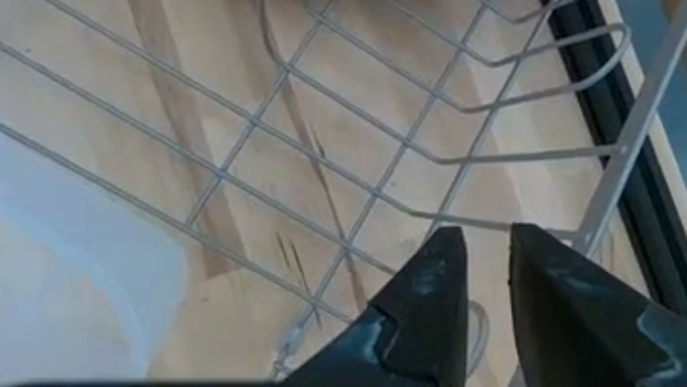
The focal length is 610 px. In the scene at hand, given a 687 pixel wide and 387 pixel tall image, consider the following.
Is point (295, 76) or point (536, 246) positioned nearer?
point (536, 246)

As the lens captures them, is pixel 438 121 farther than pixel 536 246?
Yes

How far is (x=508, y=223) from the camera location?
304mm

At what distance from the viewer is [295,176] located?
0.292 meters

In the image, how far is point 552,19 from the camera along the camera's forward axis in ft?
1.025

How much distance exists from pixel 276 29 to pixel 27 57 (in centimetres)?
10.8

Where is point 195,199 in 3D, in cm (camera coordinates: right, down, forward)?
(-6.5, 0.2, 28.6)

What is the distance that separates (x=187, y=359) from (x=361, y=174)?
0.366ft

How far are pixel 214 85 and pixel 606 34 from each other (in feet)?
0.652

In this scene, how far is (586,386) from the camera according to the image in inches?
2.66

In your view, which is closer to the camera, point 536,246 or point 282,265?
point 536,246

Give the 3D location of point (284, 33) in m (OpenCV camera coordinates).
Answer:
(-0.028, -0.078, 0.298)

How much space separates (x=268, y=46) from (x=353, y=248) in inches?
4.07

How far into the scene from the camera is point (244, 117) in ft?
0.942

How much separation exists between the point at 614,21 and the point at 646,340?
0.988 feet

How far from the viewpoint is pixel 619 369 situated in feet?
0.191

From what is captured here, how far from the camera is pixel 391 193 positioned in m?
0.298

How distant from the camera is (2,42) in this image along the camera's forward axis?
0.922 ft

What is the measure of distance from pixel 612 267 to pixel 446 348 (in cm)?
27.2

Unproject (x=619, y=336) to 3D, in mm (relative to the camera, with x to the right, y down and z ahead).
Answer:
(30, 16, 64)

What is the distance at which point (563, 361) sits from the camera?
2.94 inches
